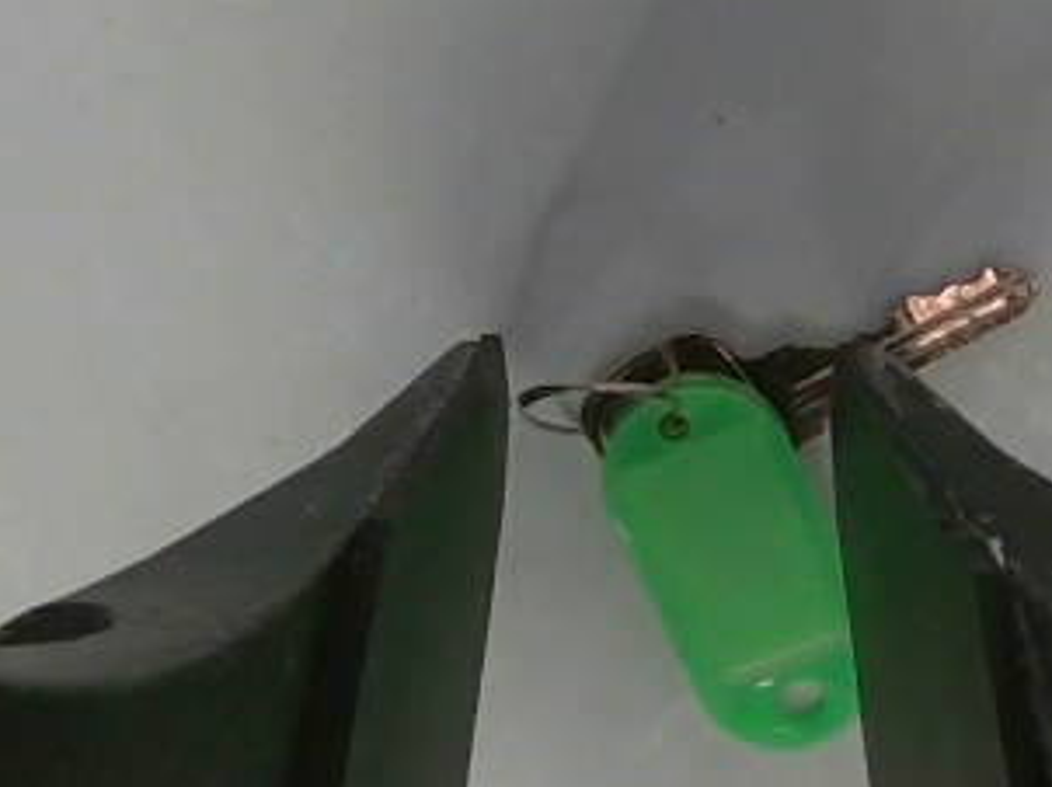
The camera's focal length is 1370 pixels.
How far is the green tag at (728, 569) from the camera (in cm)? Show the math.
Actual span ≈ 2.2 cm
Edge pixels: (657, 603), (827, 522)
Apparent span = √((827 - 657)² + (603 - 522)²) = 188 px
Depth = focal length · actual span / apparent span = 1370 · 2.2 / 188 = 16.0 cm
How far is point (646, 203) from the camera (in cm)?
15.4
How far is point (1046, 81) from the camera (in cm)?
15.1
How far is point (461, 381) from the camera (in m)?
0.132
